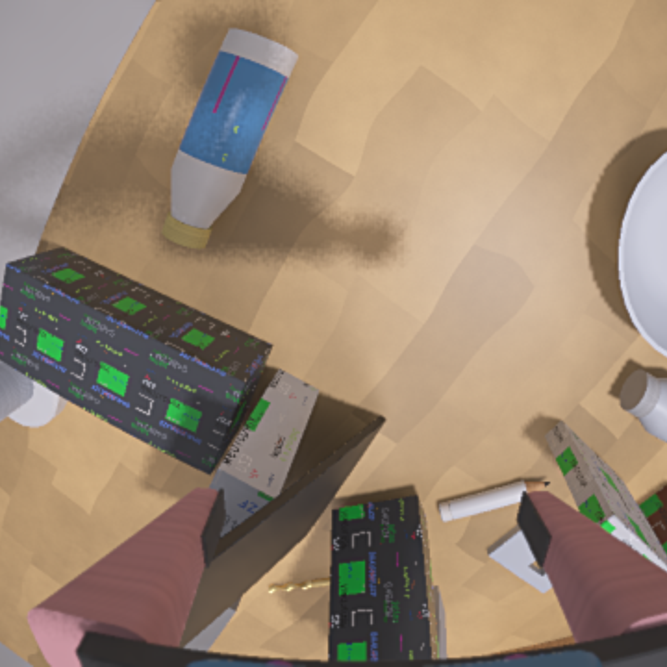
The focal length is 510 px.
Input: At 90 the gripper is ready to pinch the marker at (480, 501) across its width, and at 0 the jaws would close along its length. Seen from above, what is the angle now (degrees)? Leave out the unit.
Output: 21
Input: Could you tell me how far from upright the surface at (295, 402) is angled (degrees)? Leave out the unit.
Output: 0
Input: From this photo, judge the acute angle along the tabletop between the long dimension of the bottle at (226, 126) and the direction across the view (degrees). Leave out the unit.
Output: 65
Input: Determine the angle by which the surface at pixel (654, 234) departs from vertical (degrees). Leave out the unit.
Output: 88
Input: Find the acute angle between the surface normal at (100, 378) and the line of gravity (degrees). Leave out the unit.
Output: 0
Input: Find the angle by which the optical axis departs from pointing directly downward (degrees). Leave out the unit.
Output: 19
